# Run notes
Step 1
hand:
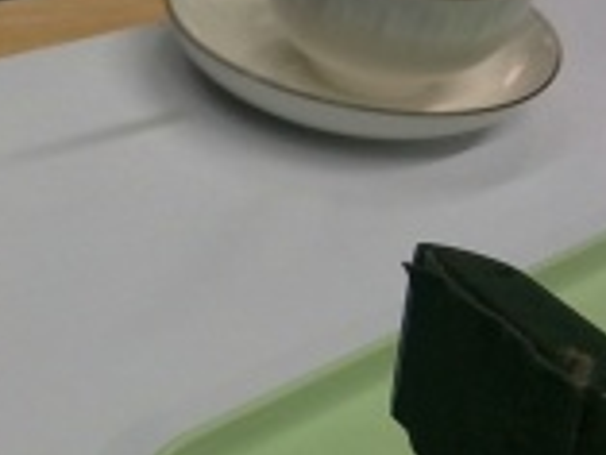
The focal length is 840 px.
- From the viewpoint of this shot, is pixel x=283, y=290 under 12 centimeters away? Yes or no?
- No.
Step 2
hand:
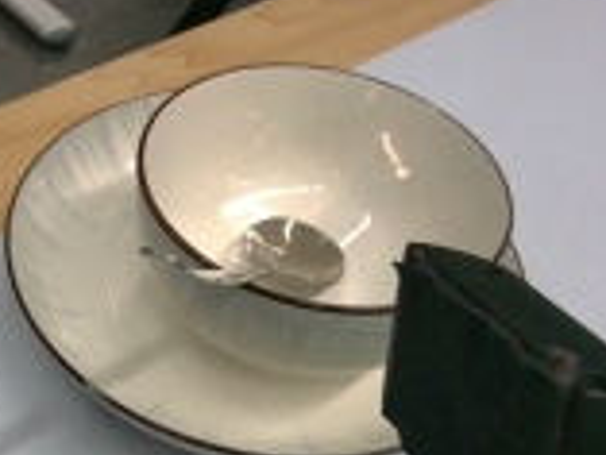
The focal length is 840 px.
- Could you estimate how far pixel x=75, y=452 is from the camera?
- Around 25.6 centimeters.
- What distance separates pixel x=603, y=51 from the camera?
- Around 51.1 centimeters.
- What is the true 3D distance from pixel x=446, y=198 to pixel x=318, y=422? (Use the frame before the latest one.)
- Around 14.2 centimeters.
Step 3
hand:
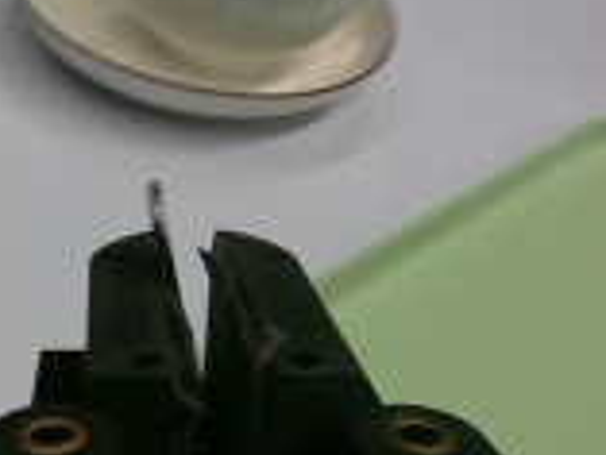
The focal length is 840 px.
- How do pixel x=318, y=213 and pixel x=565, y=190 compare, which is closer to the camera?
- Pixel x=318, y=213.
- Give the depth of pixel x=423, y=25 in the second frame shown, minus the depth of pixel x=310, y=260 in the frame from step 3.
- 21.2 centimeters.
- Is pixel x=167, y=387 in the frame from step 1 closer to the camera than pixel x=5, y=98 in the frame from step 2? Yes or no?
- Yes.
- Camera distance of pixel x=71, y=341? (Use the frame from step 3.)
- Around 26.2 centimeters.
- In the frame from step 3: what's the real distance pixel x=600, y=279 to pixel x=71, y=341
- Around 21.3 centimeters.
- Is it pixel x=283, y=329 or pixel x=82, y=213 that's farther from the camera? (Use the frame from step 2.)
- Pixel x=82, y=213.
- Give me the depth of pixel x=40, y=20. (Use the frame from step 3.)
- Around 33.9 centimeters.
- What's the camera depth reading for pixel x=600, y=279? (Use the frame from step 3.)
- Around 36.3 centimeters.
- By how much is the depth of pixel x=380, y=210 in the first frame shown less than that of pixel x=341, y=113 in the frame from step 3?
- 5.9 centimeters.
